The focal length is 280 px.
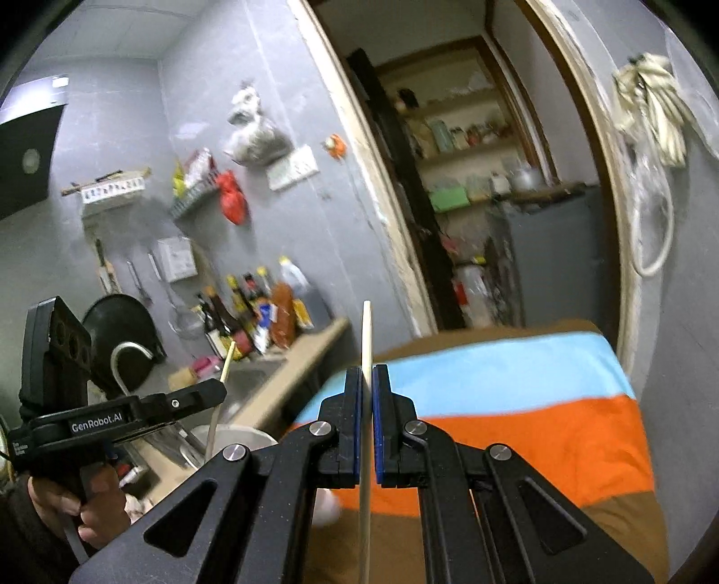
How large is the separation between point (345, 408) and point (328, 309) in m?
0.820

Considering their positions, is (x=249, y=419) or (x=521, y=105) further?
(x=521, y=105)

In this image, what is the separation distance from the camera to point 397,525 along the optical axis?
0.222 meters

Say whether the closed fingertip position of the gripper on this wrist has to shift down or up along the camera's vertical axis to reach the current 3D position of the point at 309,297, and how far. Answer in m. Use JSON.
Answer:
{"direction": "up", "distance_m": 0.054}

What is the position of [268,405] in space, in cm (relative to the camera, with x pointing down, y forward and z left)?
(22.3, 54.9, 20.5)

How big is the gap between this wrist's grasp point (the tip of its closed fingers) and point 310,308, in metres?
0.706

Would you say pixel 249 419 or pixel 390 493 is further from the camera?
pixel 249 419

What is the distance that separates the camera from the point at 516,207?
3.497ft

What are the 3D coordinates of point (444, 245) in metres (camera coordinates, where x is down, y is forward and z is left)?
(-0.368, 1.703, -0.532)

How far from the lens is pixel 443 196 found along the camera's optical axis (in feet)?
5.460

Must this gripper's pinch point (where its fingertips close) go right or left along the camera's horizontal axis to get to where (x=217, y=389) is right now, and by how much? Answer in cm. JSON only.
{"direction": "left", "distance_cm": 10.0}

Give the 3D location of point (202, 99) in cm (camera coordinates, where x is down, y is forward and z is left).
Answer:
(-80.5, 72.8, 62.7)

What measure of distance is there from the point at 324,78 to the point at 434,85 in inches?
56.80

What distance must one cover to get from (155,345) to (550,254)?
1476 millimetres

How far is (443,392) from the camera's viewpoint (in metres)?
0.389

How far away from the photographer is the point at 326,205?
2.504ft

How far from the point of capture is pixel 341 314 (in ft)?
2.946

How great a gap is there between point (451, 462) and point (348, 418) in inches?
1.55

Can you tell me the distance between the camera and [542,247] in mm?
891

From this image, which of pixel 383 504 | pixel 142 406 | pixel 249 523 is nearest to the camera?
pixel 249 523

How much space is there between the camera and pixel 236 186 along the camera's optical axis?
0.814m

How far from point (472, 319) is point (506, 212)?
760mm

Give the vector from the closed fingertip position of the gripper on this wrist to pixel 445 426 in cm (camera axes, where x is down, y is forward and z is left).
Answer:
(12.8, 20.1, -10.9)

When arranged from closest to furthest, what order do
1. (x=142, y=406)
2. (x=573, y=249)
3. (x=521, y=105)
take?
1. (x=142, y=406)
2. (x=573, y=249)
3. (x=521, y=105)

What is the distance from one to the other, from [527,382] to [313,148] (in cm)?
76.6

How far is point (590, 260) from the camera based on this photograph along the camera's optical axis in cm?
83.9

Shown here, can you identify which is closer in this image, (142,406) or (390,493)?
(142,406)
